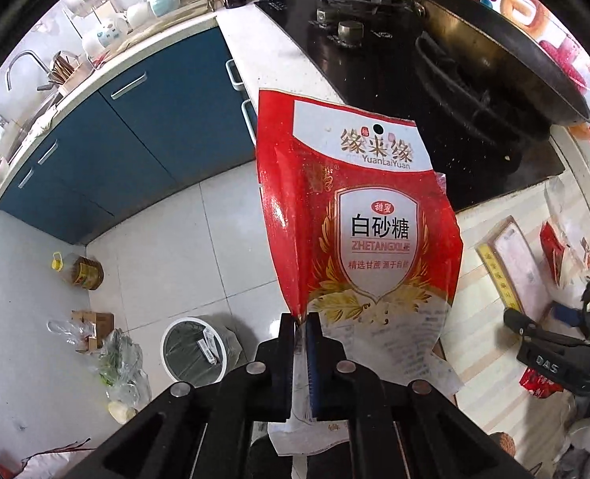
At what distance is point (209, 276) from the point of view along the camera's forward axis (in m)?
0.98

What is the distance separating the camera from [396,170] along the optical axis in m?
0.14

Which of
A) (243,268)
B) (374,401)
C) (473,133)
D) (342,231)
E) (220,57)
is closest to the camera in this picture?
(374,401)

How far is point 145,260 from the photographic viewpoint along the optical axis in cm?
102.8

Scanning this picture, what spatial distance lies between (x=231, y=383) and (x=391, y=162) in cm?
14.7

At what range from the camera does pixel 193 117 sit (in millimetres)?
735

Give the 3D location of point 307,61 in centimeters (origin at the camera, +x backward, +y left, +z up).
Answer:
(-29.2, -1.8, 26.6)

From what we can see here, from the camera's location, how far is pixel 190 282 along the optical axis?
976 millimetres

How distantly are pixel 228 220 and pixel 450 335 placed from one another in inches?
39.21

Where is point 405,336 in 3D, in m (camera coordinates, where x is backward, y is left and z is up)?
(-0.129, -0.068, -0.058)

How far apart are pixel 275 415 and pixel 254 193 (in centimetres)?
106.7

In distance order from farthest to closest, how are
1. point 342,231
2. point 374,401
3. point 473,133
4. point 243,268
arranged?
point 243,268 → point 473,133 → point 342,231 → point 374,401

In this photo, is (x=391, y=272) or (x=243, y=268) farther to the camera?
(x=243, y=268)

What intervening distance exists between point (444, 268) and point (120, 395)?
1.31 metres

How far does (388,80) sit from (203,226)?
967 mm

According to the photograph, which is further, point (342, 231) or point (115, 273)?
point (115, 273)

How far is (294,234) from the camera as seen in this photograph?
0.383 feet

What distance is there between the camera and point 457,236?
13.7 centimetres

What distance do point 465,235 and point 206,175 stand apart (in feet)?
3.67

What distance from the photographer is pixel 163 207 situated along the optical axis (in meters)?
1.11

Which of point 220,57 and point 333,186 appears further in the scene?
point 220,57

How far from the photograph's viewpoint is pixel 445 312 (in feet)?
0.44

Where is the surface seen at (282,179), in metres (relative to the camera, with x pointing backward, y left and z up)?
(-0.122, 0.006, 0.031)
